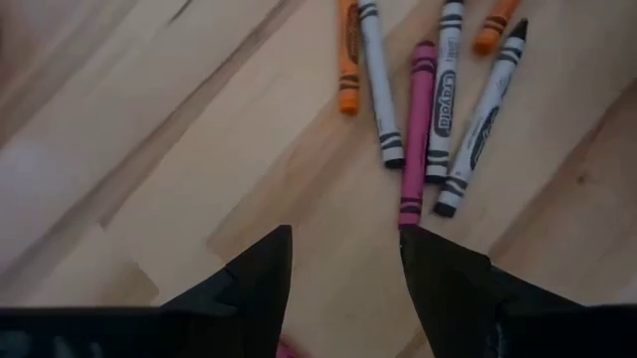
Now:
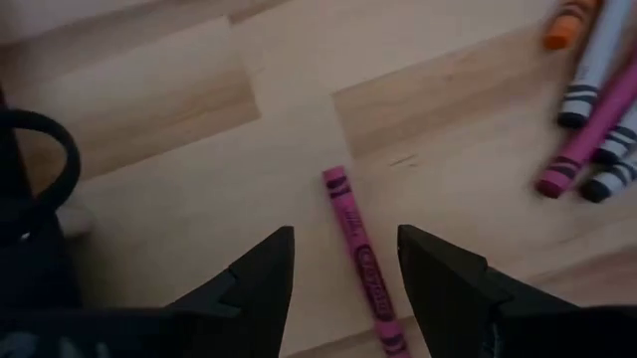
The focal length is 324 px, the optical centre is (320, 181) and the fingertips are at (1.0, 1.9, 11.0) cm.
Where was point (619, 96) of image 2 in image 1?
[417, 127]
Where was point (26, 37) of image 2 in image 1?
out of view
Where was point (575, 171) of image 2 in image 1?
[418, 205]
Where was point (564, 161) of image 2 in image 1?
[407, 200]
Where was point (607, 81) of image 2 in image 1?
[404, 118]
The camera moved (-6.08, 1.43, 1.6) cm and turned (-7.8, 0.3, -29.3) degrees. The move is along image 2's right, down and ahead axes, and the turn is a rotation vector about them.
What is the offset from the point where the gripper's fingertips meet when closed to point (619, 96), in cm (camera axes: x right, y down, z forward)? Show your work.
Same point in image 1: (417, 127)
Lens distortion: small
Without the rotation = (417, 127) rotated by (7.8, -0.3, 29.3) degrees = (443, 138)
Shift in x = 443 - 619 = -176 px
Pixels from centre = 443 - 320 = 123 px
Depth = (focal length × move right - pixels from centre × move ahead) / shift = (324 × (-6.08) - 123 × 1.6) / (-176) = (-1969.92 - 196.8) / (-176) = -2166.72 / (-176) = 12.3 cm
Right of the camera ≈ 11.5 cm
Down from the camera ≈ -3.3 cm
From the fingertips = (right, down, depth) - fingertips = (11.5, -3.3, 12.3) - (1.0, 1.9, 11.0) = (10.5, -5.2, 1.3) cm
Between the fingers? no
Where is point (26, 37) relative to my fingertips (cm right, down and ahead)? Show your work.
Same point in image 1: out of view, so can't triangulate
Estimated depth ≈ 13.4 cm
Right of the camera ≈ -12.3 cm
Down from the camera ≈ -6.1 cm
From the fingertips = (right, down, depth) - fingertips = (-12.3, -6.1, 13.4) - (1.0, 1.9, 11.0) = (-13.3, -8.0, 2.4) cm
Between the fingers? no
